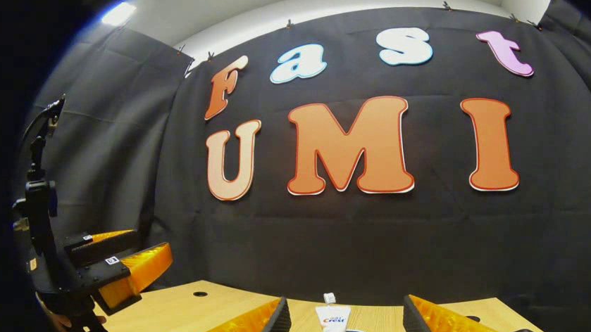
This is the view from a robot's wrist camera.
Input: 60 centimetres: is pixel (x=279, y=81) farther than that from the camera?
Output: yes
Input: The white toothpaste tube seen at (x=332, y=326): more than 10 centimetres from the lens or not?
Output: yes
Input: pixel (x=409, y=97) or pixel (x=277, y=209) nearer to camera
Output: pixel (x=409, y=97)
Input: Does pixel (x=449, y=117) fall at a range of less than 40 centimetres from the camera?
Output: no
